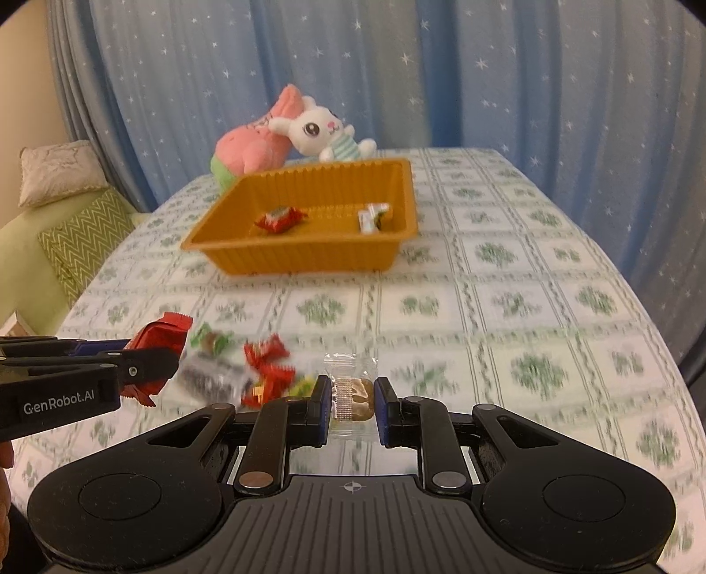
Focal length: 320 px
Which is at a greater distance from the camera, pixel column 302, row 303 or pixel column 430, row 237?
Pixel column 430, row 237.
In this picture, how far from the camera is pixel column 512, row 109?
63 cm.
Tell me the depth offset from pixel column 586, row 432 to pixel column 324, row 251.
15 cm.
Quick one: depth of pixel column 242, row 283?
39 cm.
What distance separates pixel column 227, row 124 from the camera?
89 cm.
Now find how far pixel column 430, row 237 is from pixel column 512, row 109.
53 cm.
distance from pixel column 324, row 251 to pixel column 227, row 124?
84 cm.
